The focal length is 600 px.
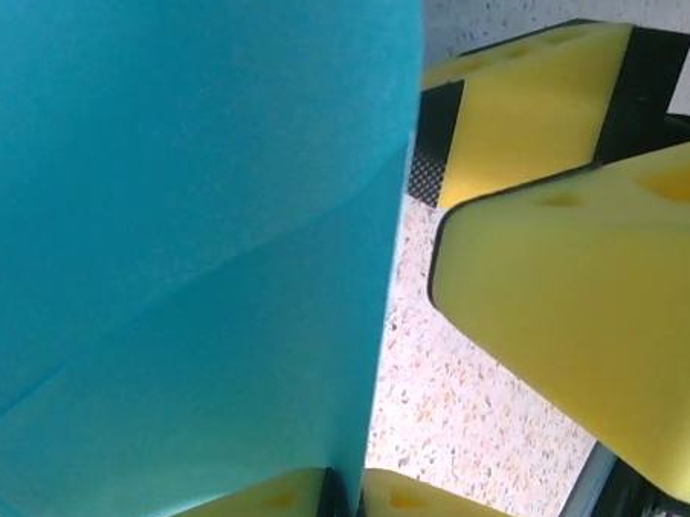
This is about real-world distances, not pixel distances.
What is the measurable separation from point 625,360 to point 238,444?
0.292 ft

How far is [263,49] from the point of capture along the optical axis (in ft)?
0.434

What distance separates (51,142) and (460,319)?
73mm

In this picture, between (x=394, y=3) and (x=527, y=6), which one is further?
(x=527, y=6)

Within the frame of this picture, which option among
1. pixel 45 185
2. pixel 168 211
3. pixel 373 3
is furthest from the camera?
pixel 373 3

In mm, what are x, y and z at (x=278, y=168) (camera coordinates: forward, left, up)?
(136, 15, 20)

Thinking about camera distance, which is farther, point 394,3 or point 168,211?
point 394,3

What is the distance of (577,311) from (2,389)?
0.088 metres

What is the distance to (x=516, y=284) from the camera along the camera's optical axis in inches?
2.84

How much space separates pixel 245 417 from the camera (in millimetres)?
131

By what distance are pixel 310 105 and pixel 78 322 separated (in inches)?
2.82

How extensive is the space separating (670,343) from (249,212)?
9.1cm

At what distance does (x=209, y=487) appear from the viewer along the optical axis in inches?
4.89

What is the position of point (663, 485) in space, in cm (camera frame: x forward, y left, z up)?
(6.8, -3.7, -2.6)

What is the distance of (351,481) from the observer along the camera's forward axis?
0.085m

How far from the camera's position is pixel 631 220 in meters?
0.064

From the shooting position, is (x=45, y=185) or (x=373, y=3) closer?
(x=45, y=185)

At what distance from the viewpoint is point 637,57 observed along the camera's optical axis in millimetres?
136

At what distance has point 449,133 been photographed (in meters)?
0.136

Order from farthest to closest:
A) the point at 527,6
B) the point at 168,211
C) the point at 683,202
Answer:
1. the point at 527,6
2. the point at 168,211
3. the point at 683,202

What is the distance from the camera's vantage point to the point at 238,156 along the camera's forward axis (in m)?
0.130

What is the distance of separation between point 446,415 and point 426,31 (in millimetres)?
124

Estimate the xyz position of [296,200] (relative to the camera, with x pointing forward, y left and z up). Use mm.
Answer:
(139, 11, 13)
